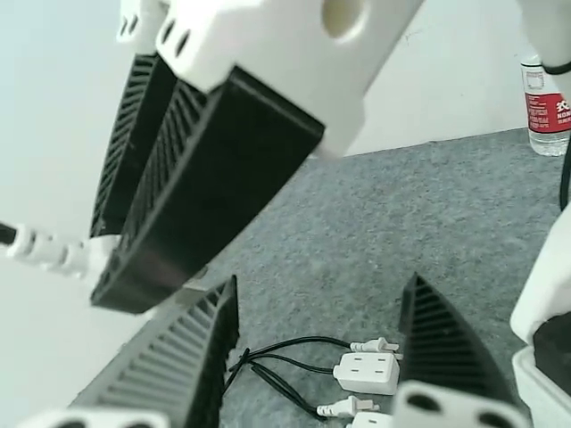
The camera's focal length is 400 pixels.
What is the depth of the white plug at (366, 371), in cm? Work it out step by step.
True size: about 3.2 cm
Opposite edges: (366, 353), (366, 392)
Size in the image = 392 - 353 = 39 px
Depth = focal length * true size / size in the image = 400 * 3.2 / 39 = 32.8 cm
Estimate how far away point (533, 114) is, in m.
0.48
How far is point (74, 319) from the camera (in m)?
0.51
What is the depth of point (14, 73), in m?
0.49
